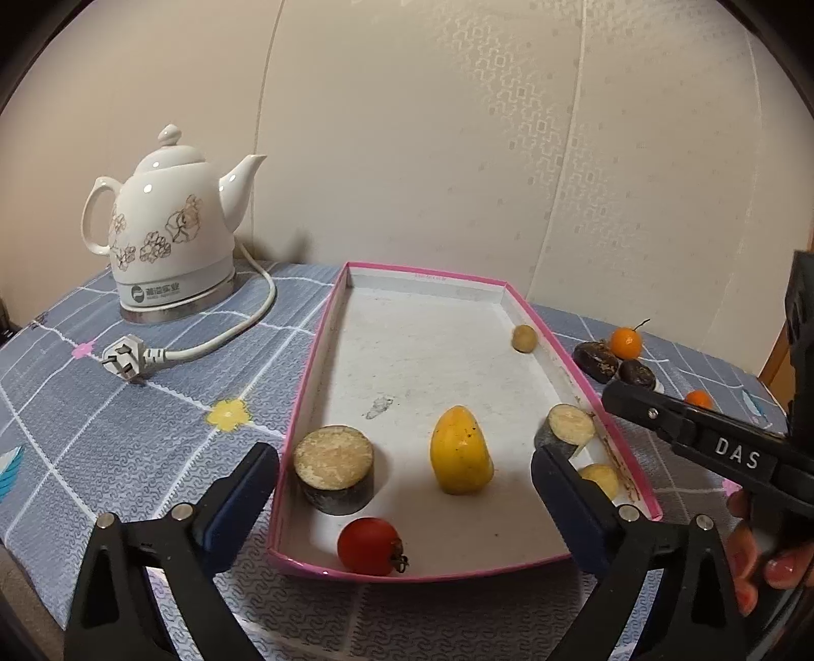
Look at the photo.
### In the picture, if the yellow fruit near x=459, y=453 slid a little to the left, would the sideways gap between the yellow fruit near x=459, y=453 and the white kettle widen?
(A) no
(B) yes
A

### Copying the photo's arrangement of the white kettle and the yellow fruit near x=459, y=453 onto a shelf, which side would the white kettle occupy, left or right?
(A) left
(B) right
A

